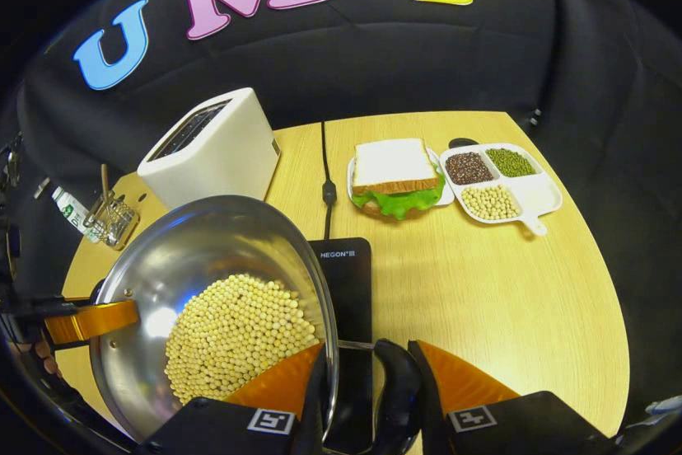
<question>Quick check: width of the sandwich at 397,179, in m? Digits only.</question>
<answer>0.106</answer>
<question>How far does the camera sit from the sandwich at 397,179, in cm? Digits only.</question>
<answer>29.7</answer>
